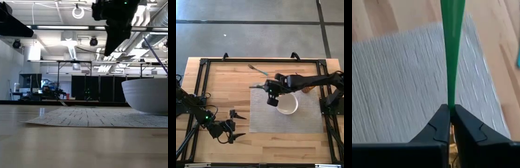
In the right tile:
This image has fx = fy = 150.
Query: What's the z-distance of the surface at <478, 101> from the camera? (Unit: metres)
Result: 0.249
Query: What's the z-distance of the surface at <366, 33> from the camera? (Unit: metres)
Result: 0.242
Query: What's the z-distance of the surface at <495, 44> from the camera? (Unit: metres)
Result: 0.266
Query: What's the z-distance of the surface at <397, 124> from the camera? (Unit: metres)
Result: 0.224
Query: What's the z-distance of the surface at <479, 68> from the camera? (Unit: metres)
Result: 0.254
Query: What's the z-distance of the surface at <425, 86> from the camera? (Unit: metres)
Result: 0.237
